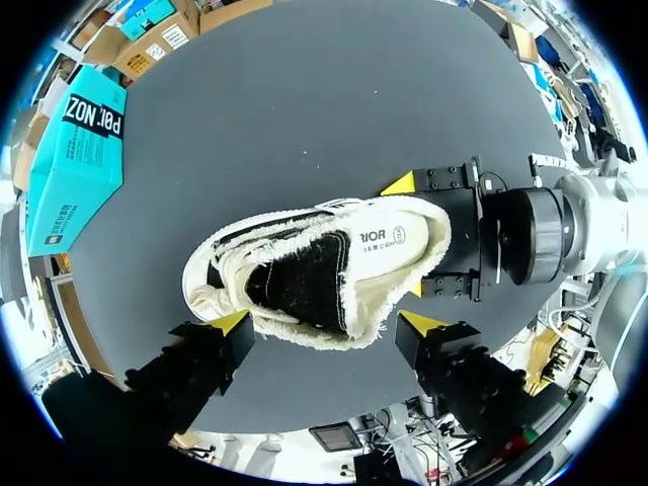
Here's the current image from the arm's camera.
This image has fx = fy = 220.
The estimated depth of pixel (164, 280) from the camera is 218 mm.
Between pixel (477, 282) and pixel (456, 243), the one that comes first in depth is pixel (477, 282).
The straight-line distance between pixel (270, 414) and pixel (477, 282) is 321 mm.
